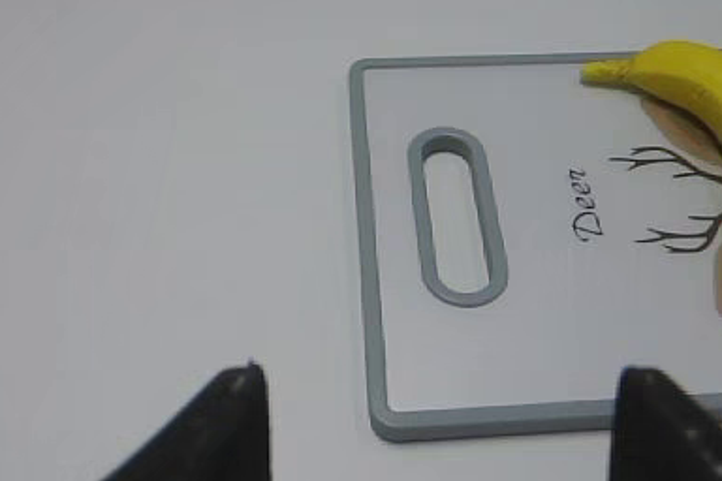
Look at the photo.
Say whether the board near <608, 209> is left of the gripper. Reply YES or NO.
NO

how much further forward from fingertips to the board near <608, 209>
32.2 cm.

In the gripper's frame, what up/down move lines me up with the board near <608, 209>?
Down 9.5 cm.

